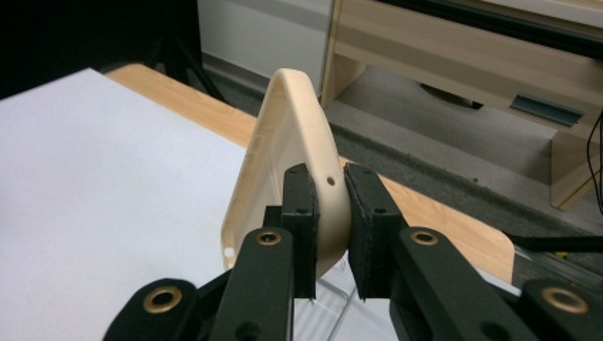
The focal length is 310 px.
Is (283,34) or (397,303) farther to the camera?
(283,34)

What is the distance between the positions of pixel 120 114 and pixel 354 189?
21.53 inches

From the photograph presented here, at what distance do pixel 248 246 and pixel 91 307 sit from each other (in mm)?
327

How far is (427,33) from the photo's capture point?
119.9cm

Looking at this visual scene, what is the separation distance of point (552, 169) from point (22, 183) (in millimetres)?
1937

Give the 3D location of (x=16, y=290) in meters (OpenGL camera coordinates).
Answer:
(-0.283, -0.120, -0.306)

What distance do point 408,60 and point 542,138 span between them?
3.309 ft

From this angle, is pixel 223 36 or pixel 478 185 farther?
pixel 223 36

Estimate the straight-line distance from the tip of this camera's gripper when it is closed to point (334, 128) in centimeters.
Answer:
152.3

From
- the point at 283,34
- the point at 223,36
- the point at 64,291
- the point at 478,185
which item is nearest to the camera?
the point at 64,291

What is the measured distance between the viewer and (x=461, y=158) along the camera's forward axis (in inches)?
59.62

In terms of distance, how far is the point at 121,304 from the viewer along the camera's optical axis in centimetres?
30.5

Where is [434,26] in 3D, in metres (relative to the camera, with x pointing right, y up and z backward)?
(0.509, 0.548, -1.169)

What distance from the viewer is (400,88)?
1.947 m

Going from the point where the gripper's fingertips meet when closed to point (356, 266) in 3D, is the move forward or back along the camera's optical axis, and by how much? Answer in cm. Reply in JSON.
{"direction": "back", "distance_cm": 2.8}

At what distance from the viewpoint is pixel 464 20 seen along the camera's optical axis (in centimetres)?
82.5

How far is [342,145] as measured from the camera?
1.519 metres

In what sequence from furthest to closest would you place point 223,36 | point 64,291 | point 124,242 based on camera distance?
point 223,36 → point 124,242 → point 64,291

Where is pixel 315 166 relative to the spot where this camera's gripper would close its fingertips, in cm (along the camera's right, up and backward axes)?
(-0.4, 0.8, 1.6)

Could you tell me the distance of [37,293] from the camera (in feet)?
1.003

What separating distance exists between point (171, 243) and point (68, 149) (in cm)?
24.2

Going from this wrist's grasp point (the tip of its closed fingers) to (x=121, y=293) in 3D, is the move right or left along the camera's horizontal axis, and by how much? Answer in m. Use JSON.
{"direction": "left", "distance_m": 0.191}

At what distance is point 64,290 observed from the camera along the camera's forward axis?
1.017 ft

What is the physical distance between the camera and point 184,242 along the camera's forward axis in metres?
0.360

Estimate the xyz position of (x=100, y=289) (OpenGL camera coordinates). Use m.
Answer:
(-0.205, -0.122, -0.314)

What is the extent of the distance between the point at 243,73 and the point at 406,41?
95.1 cm
